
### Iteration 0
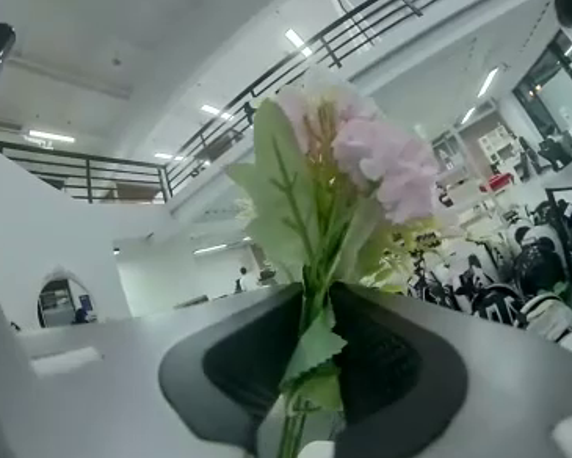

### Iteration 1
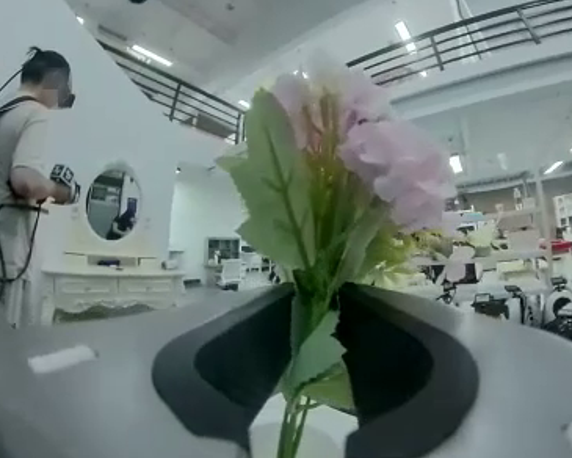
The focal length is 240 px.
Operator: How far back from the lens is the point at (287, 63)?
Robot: 5.27 metres
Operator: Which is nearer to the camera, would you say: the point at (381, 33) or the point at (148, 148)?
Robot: the point at (148, 148)
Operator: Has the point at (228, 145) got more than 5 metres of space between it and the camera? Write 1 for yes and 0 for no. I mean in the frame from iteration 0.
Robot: 0
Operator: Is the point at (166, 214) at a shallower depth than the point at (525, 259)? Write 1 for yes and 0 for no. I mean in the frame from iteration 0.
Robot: 0
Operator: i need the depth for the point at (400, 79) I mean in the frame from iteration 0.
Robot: 2.15 metres
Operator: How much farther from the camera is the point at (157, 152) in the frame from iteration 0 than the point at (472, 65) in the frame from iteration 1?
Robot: 5.41 metres
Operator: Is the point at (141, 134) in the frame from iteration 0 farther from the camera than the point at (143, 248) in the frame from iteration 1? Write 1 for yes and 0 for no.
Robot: 1
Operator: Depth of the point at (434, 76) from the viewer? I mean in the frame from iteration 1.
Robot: 1.89 metres
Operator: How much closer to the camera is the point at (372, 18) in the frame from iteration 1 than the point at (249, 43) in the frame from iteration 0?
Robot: 0.75 metres
